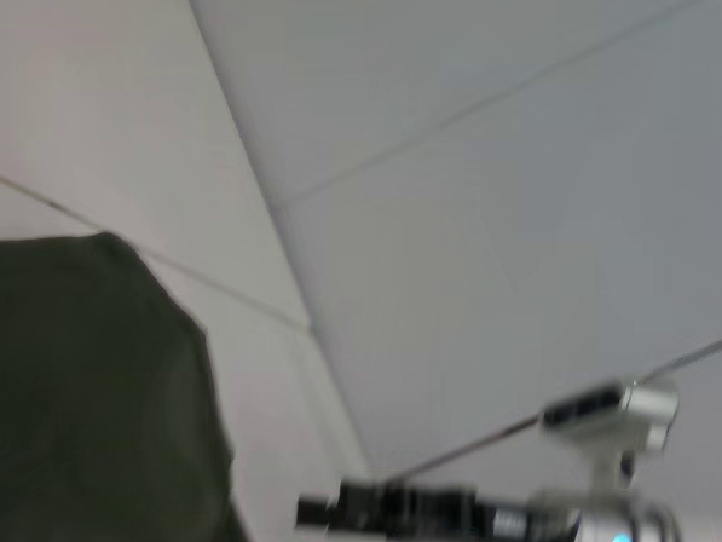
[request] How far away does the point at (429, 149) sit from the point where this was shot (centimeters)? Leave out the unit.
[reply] 92.8
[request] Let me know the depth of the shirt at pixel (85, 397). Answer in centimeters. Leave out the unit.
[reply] 39.3
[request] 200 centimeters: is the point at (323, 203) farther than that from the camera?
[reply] no
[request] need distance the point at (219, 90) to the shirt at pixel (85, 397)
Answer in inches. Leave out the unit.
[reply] 27.4
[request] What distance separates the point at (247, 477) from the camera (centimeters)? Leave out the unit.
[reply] 54.5
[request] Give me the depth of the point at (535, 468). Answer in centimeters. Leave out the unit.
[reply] 80.3
